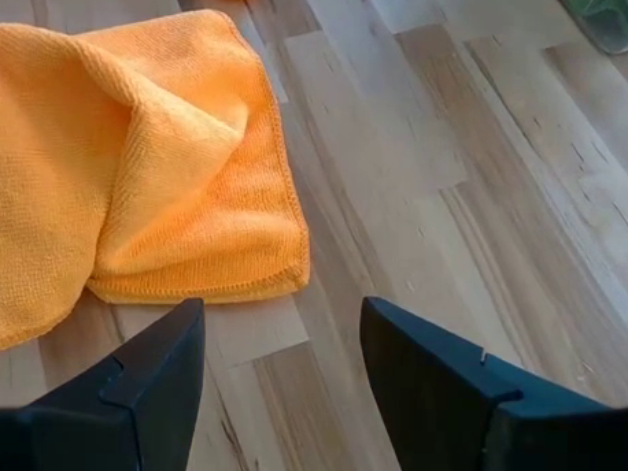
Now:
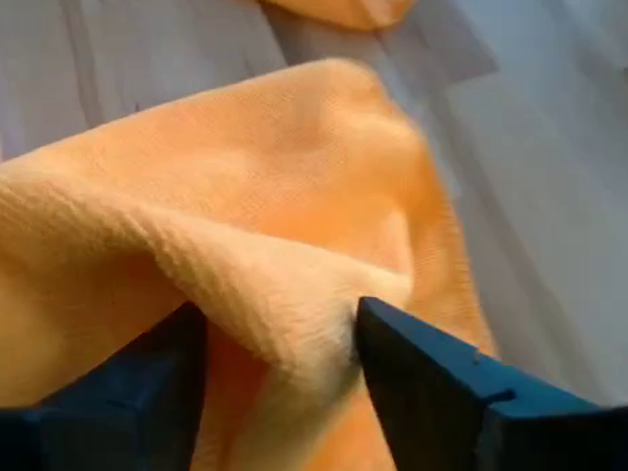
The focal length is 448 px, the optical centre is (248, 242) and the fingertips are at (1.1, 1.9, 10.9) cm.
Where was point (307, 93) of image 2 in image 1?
[188, 27]
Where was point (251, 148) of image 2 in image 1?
[150, 55]
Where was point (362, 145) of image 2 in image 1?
[217, 58]
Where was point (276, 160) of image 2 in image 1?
[164, 62]
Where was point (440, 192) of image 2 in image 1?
[270, 95]
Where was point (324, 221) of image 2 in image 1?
[190, 97]
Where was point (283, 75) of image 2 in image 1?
[175, 17]
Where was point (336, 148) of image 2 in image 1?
[200, 57]
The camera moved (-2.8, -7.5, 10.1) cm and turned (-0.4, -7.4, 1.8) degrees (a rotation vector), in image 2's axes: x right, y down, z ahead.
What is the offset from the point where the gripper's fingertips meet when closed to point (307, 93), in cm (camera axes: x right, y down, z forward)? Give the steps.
Same point in image 1: (188, 27)
Lens distortion: small
Corrected for the turn = (188, 27) rotated by (0.4, 7.4, -1.8) degrees = (239, 26)
Shift in x = 239 - 307 = -68 px
Pixels from centre = 239 - 248 = -9 px
Depth = (focal length * move right - pixels from centre * move ahead) / shift = (448 * (-2.8) - (-9) * 10.1) / (-68) = (-1254.4 - (-90.9)) / (-68) = -1163.5 / (-68) = 17.1 cm
Right of the camera = (x - centre x) * depth / focal length = (307 - 248) * 17.1 / 448 = 2.3 cm
Down from the camera = (y - centre y) * depth / focal length = (93 - 242) * 17.1 / 448 = -5.7 cm
From the fingertips = (right, down, depth) - fingertips = (2.3, -5.7, 17.1) - (1.1, 1.9, 10.9) = (1.2, -7.6, 6.2) cm
If I closed now, would that point be between the fingertips? no
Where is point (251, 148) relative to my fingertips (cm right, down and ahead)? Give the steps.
Same point in image 1: (150, 55)
Lens distortion: small
Corrected for the turn = (150, 55) rotated by (0.4, 7.4, -1.8) degrees = (203, 57)
Shift in y = 57 - 148 = -91 px
Pixels from centre = 57 - 242 = -185 px
Depth = (focal length * move down - pixels from centre * move ahead) / shift = (448 * (-7.5) - (-185) * 10.1) / (-91) = (-3360 - (-1868.5)) / (-91) = -1491.5 / (-91) = 16.4 cm
Right of the camera = (x - centre x) * depth / focal length = (251 - 248) * 16.4 / 448 = 0.1 cm
Down from the camera = (y - centre y) * depth / focal length = (148 - 242) * 16.4 / 448 = -3.4 cm
From the fingertips = (right, down, depth) - fingertips = (0.1, -3.4, 16.4) - (1.1, 1.9, 10.9) = (-1.0, -5.3, 5.5) cm
If I closed now, would that point be between the fingertips? no
